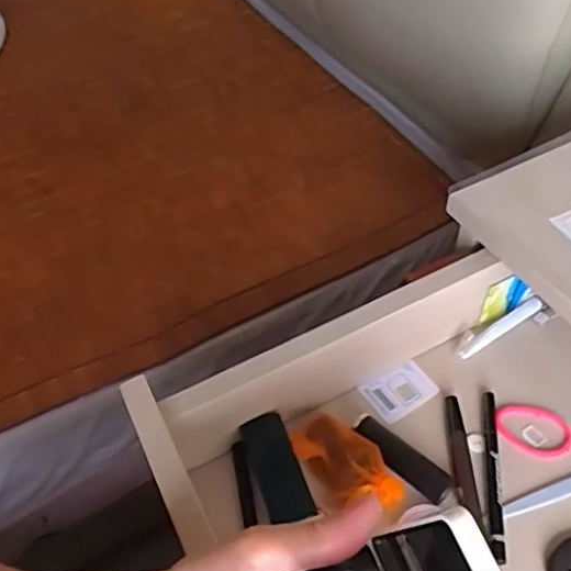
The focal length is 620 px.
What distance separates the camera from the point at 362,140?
3.002 ft

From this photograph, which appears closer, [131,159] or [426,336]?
[426,336]

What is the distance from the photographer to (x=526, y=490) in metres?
0.45

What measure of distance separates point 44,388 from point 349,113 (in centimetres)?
60.9

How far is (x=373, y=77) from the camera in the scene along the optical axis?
113.0 cm

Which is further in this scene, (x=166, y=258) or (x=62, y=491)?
(x=166, y=258)

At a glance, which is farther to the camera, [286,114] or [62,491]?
[286,114]

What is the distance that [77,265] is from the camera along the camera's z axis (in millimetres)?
804

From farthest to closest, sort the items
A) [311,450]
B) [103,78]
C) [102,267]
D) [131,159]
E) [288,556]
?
[103,78] > [131,159] > [102,267] > [311,450] > [288,556]

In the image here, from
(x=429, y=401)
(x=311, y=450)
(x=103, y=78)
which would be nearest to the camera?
(x=311, y=450)

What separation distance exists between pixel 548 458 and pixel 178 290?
1.494 ft

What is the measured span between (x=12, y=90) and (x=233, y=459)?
0.87m

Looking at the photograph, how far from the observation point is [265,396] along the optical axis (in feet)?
1.47

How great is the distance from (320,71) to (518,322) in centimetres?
64.3

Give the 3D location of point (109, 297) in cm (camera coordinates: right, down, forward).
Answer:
(-22.3, 1.4, 77.3)

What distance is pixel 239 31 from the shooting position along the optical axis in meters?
1.15

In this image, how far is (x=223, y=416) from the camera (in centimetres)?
44.1

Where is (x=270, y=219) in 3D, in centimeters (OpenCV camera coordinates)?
(-2.0, -9.0, 82.8)

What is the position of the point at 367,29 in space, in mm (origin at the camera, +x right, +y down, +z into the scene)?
(146, -457, 1093)

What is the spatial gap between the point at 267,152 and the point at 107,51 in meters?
0.51

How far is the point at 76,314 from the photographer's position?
756 millimetres

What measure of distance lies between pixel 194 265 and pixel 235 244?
0.196ft

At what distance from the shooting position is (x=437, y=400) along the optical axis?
49.8 cm
